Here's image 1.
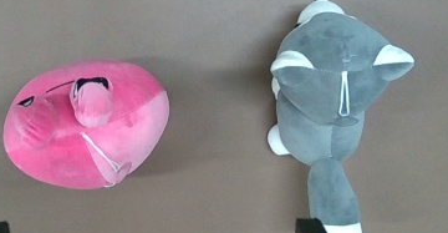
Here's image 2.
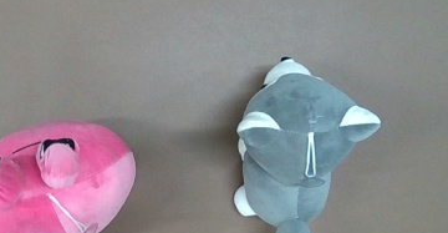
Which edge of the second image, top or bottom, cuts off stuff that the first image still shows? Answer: Bottom.
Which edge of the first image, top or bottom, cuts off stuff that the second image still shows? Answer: Top.
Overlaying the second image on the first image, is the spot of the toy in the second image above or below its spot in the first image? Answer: Below.
